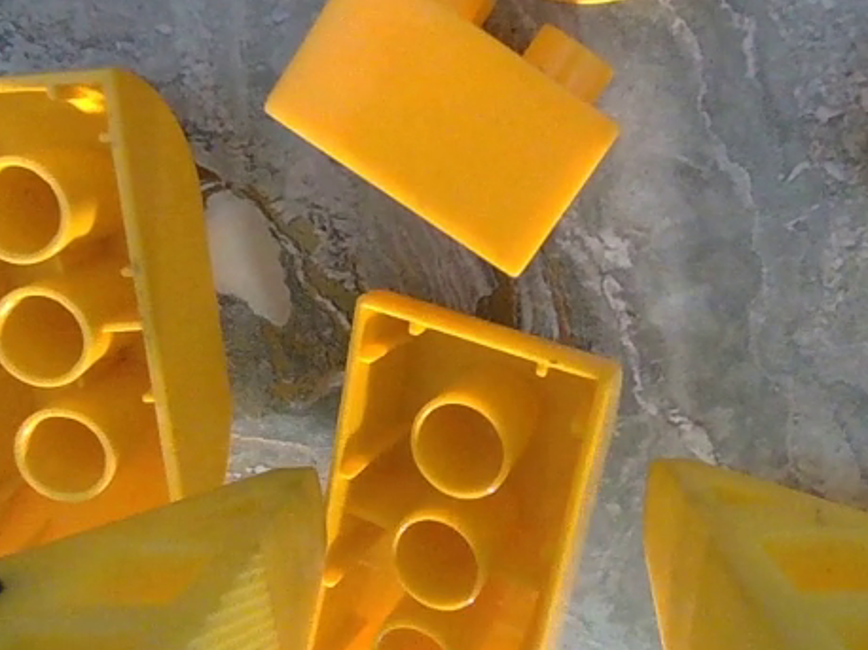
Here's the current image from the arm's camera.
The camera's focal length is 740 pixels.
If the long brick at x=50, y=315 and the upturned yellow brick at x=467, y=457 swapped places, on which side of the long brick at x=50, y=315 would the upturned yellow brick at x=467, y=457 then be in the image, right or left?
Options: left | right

left

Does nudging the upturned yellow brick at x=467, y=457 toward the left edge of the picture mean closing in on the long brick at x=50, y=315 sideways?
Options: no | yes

yes

